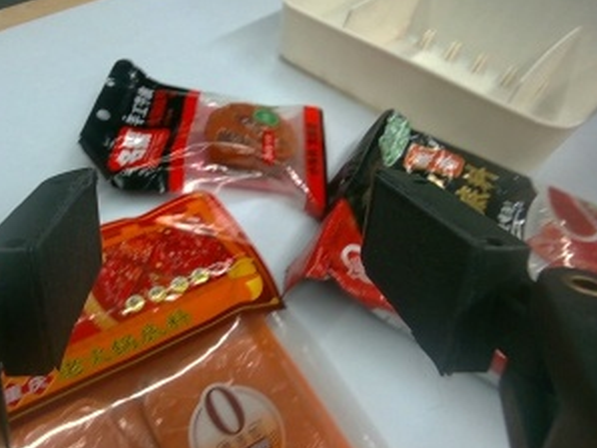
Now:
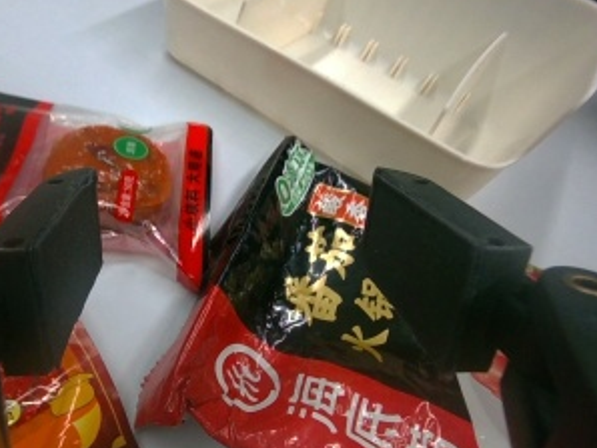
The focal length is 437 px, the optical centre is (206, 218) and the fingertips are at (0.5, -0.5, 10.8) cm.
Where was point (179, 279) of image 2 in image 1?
[306, 208]
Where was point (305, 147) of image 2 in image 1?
[402, 116]
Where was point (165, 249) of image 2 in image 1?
[297, 185]
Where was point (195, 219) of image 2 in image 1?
[316, 168]
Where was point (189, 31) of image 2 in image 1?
[301, 36]
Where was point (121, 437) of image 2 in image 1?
[275, 298]
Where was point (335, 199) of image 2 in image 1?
[427, 155]
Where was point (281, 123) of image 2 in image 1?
[377, 106]
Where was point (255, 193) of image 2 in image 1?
[363, 148]
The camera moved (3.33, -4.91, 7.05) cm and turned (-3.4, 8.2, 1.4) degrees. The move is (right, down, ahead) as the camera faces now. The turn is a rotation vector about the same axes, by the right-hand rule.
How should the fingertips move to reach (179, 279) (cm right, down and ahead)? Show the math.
In image 1: (306, 208)
Lens distortion: small
Corrected for the turn = (306, 208) rotated by (3.4, -8.2, -1.4) degrees = (241, 181)
Parallax in y = 181 - 279 = -98 px
Pixels from centre = 181 - 218 = -37 px
Depth = (focal length · move down - pixels from centre · move ahead) / parallax = (437 · (-4.91) - (-37) · 7.05) / (-98) = (-2145.67 - (-260.85)) / (-98) = -1884.82 / (-98) = 19.2 cm
Right of the camera = (x - centre x) · depth / focal length = (179 - 206) · 19.2 / 437 = -1.2 cm
Down from the camera = (y - centre y) · depth / focal length = (279 - 218) · 19.2 / 437 = 2.7 cm
Offset = (right, down, depth) - fingertips = (-1.2, 2.7, 19.2) - (0.5, -0.5, 10.8) = (-1.7, 3.2, 8.4) cm
Would closing now pinch that exact spot? no
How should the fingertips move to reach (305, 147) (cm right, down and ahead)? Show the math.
In image 1: (402, 116)
Lens distortion: small
Corrected for the turn = (402, 116) rotated by (3.4, -8.2, -1.4) degrees = (331, 90)
Parallax in y = 90 - 147 = -57 px
Pixels from centre = 90 - 218 = -128 px
Depth = (focal length · move down - pixels from centre · move ahead) / parallax = (437 · (-4.91) - (-128) · 7.05) / (-57) = (-2145.67 - (-902.4)) / (-57) = -1243.27 / (-57) = 21.8 cm
Right of the camera = (x - centre x) · depth / focal length = (305 - 206) · 21.8 / 437 = 4.9 cm
Down from the camera = (y - centre y) · depth / focal length = (147 - 218) · 21.8 / 437 = -3.5 cm
Offset = (right, down, depth) - fingertips = (4.9, -3.5, 21.8) - (0.5, -0.5, 10.8) = (4.4, -3.0, 11.0) cm
Would closing now pinch that exact spot? no
